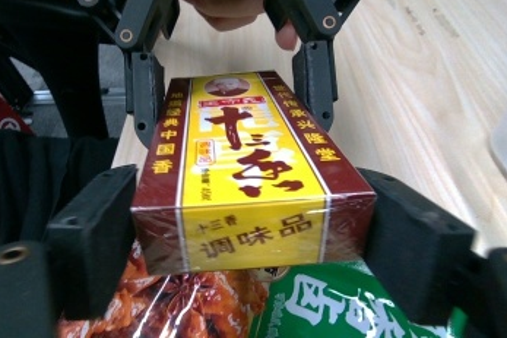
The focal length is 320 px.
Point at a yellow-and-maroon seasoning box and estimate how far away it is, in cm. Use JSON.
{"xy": [256, 198], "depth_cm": 7.2}
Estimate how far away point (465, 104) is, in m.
0.234
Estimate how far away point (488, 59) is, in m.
0.261
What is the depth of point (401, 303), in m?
0.072
